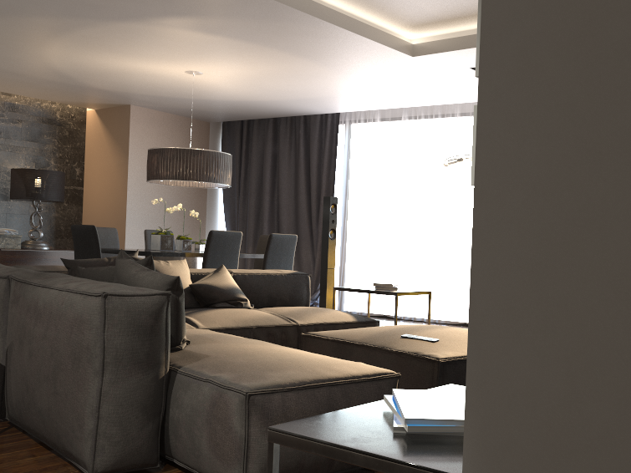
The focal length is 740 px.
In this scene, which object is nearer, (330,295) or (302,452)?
(302,452)

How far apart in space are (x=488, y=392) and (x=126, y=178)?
8919mm

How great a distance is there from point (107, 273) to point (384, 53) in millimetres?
3520

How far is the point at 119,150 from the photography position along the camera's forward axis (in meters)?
9.38

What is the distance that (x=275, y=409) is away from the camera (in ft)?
8.24

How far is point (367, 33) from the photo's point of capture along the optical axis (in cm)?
574

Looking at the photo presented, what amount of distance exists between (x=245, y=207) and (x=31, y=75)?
3.29m

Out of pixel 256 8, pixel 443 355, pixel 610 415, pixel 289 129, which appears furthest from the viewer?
pixel 289 129

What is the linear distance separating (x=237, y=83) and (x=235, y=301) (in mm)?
3563

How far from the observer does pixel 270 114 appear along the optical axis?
9380 millimetres

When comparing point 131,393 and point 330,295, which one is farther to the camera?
point 330,295

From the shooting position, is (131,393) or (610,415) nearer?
(610,415)

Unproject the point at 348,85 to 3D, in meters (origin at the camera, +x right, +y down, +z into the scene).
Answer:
(0.34, -1.53, 7.47)

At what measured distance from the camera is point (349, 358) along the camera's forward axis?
3.76 metres

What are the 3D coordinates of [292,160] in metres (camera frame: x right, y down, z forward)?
(-0.30, -1.00, 9.82)

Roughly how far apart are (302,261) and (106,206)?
2553mm

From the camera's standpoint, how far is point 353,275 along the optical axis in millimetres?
9311

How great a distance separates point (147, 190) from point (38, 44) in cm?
312

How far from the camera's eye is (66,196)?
31.9ft

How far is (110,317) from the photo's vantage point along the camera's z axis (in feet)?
8.75

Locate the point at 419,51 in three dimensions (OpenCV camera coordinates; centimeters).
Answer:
(88, -156, 616)

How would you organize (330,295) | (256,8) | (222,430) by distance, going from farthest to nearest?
(330,295) > (256,8) > (222,430)

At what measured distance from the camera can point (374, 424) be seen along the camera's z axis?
4.26 ft
